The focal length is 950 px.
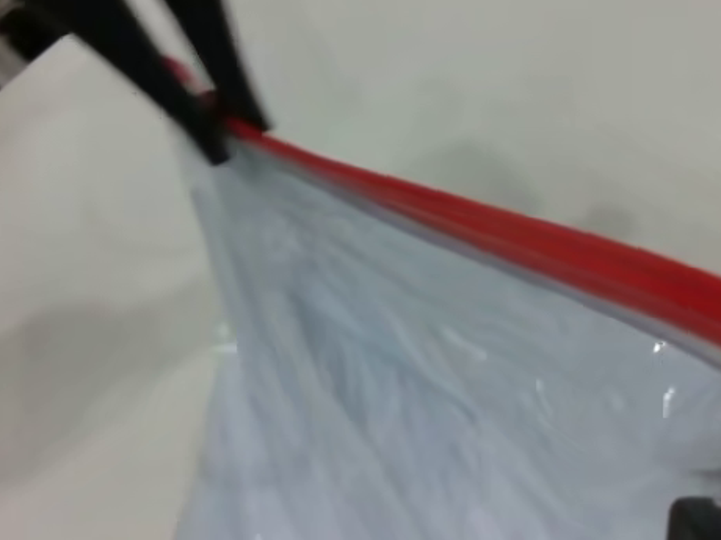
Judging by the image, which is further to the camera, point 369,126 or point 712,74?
point 369,126

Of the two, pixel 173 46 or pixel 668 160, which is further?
pixel 173 46

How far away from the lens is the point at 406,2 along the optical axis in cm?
54.7

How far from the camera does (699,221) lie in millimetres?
351

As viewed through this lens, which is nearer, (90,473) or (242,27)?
(90,473)

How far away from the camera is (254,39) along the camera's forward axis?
0.61 meters

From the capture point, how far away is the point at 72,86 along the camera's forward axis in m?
0.72

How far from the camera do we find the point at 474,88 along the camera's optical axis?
0.47 meters

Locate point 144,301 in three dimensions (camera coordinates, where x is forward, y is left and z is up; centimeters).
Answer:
(51.3, 11.5, -1.7)

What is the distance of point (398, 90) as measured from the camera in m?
0.50

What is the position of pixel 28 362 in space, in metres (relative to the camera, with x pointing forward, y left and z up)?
(0.540, 0.186, -0.052)

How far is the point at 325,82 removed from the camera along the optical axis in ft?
1.78

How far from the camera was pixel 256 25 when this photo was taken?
624 mm

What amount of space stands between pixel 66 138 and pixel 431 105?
1.017 feet

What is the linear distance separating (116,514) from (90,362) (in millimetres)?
106

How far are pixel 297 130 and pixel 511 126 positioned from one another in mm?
137

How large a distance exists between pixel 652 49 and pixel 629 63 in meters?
0.01

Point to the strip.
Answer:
[593, 260]
